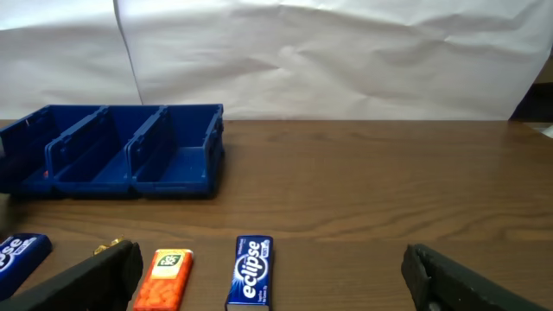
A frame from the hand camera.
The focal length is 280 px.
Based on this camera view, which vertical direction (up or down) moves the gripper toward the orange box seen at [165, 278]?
down
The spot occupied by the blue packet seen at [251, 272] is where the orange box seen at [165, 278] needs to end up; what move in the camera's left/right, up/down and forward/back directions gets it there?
right 8.1cm, then up 0.7cm, then back 0.3cm
